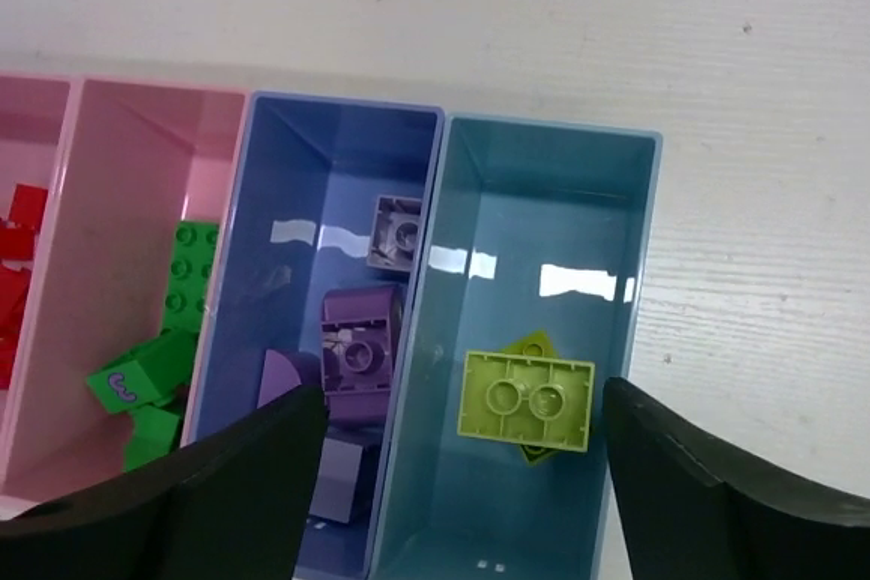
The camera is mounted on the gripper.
> gripper pushed 20 centimetres where it points... still short of the pink bin at pixel (152, 148)? Write 1 for yes and 0 for no.
0
> Relative to where the hand is now, is the purple-blue bin at pixel (322, 158) left or right?
left
> How far forward must the end effector still travel before its fingertips draw level with the purple-blue bin at pixel (322, 158)?
about 15.0 centimetres
> how far till the fingertips are even with the light blue bin at pixel (535, 238)
about 11.8 centimetres
> Which way is the light blue bin at pixel (535, 238) from the gripper, left or right?
right
> how far left or right do the fingers have to go to be in line with the pink bin at pixel (152, 148)
left: 14.6 centimetres
